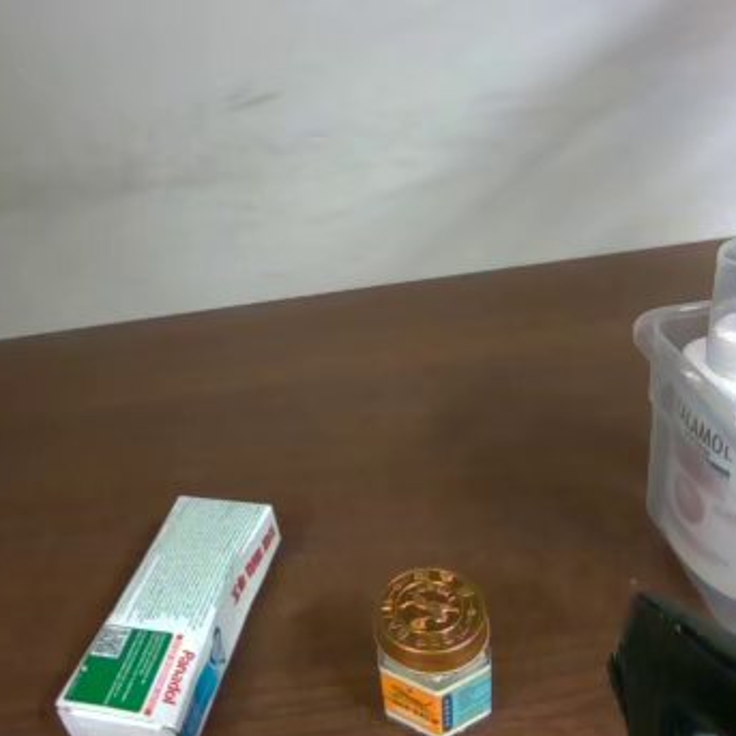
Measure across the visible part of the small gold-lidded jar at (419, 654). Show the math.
Physical size: about 3.7 cm
Opposite edges: (377, 657), (487, 651)
Apparent size = sqrt((487 - 377)^2 + (657 - 651)^2) = 110 px
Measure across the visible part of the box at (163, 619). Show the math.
Physical size: about 5.2 cm
Opposite edges: (120, 601), (234, 649)
Apparent size = sqrt((234 - 120)^2 + (649 - 601)^2) = 124 px
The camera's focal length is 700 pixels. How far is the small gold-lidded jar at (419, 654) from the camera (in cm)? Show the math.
Distance = focal length * physical size / apparent size = 700 * 3.7 / 110 = 23.5 cm
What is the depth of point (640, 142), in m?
0.557
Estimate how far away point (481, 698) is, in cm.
24.6
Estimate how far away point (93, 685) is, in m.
0.260
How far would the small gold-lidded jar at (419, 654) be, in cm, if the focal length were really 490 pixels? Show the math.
Distance = focal length * physical size / apparent size = 490 * 3.7 / 110 = 16.5 cm
